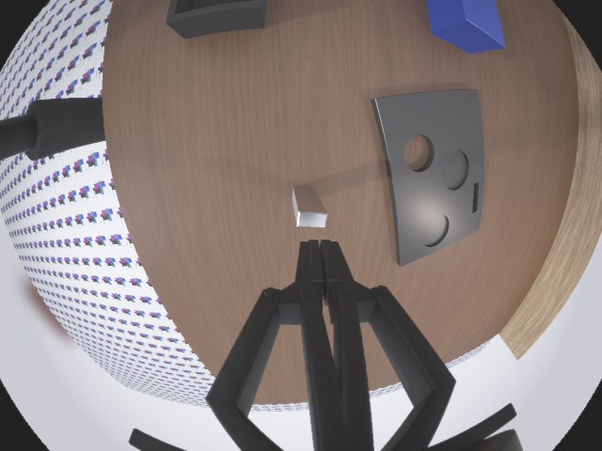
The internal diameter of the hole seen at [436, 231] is 46 mm.
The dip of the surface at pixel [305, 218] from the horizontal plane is 1°.
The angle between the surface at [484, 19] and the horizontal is 0°.
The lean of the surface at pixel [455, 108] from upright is 90°.
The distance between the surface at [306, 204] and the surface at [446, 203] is 176 mm.
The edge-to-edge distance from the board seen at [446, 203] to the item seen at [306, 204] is 76 mm.
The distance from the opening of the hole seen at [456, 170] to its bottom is 5 mm.
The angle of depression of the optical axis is 63°.
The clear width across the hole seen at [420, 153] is 39 mm.
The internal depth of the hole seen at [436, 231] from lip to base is 4 mm.
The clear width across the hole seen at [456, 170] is 48 mm.
